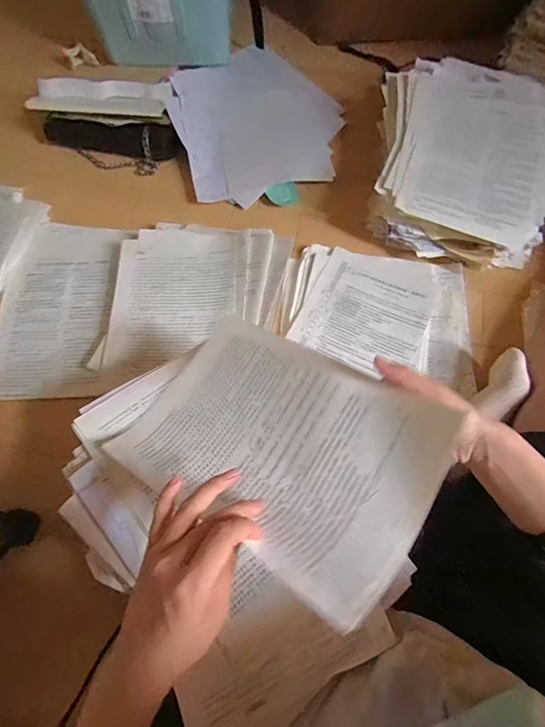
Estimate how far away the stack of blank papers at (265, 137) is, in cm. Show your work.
Endpoints: (187, 159), (341, 108)
Actual size: about 31.7 cm
Apparent size = sqrt((341 - 187)^2 + (159 - 108)^2) = 162 px
Focal length: about 390 px
Distance from the camera = focal length * actual size / apparent size = 390 * 31.7 / 162 = 76.3 cm
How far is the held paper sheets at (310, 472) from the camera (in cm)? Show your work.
Endpoints: (186, 365), (417, 537)
Actual size: about 24.8 cm
Apparent size = sqrt((417 - 186)^2 + (537 - 365)^2) = 288 px
Distance from the camera = focal length * actual size / apparent size = 390 * 24.8 / 288 = 33.6 cm
